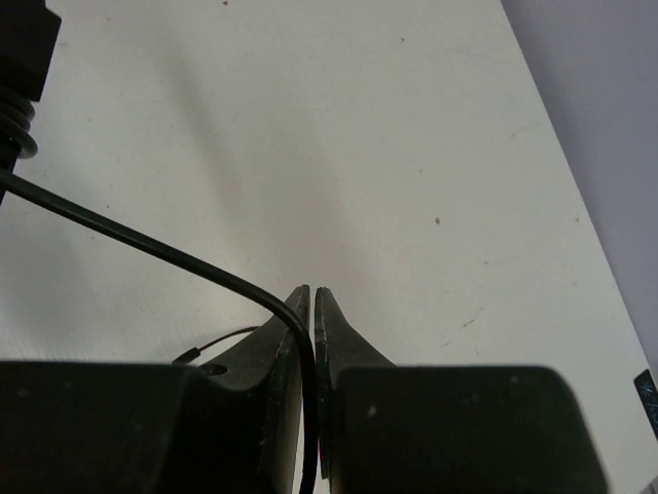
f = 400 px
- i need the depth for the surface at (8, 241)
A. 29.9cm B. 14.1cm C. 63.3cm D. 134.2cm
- A. 29.9cm
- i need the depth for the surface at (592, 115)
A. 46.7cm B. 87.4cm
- A. 46.7cm
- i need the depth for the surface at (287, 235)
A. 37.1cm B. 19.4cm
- A. 37.1cm
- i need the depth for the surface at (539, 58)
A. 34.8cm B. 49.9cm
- B. 49.9cm
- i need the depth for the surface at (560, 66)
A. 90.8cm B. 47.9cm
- B. 47.9cm
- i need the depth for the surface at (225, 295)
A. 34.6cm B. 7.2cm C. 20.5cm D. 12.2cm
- A. 34.6cm
